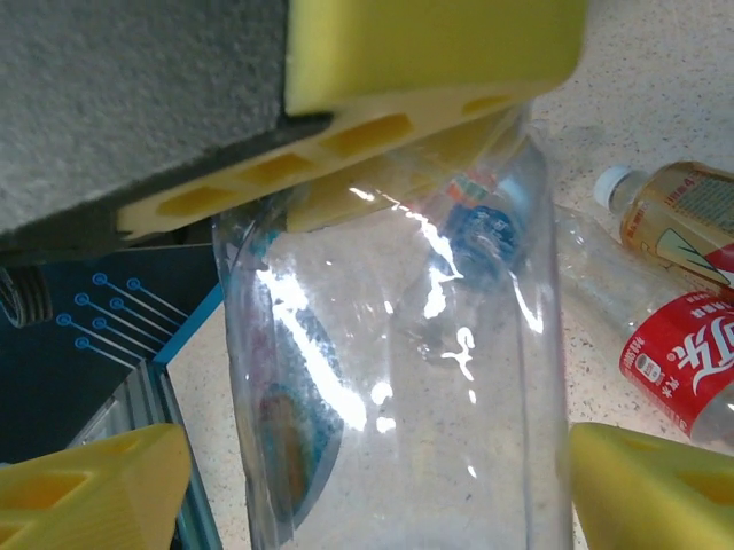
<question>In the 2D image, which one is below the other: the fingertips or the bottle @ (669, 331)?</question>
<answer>The fingertips</answer>
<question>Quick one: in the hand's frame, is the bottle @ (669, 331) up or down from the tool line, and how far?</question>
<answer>Down by 0.045m</answer>
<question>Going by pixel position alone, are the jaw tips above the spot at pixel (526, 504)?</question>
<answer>Yes</answer>
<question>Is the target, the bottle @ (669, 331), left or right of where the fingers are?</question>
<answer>Right</answer>
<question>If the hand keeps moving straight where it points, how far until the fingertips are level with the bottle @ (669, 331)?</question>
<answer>0.114m</answer>
